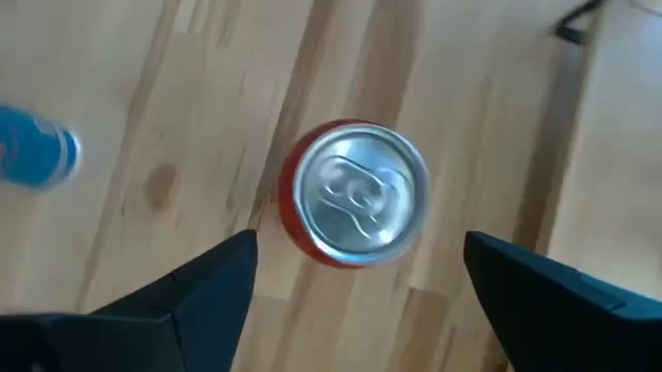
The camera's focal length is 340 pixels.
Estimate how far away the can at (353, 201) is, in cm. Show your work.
Actual span: about 5.7 cm
Edges: (353, 120), (353, 267)
Apparent span = 267 - 120 = 147 px
Depth = focal length * actual span / apparent span = 340 * 5.7 / 147 = 13.2 cm
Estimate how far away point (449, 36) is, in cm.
27.4
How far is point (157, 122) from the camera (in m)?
0.233
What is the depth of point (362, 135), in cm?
13.3
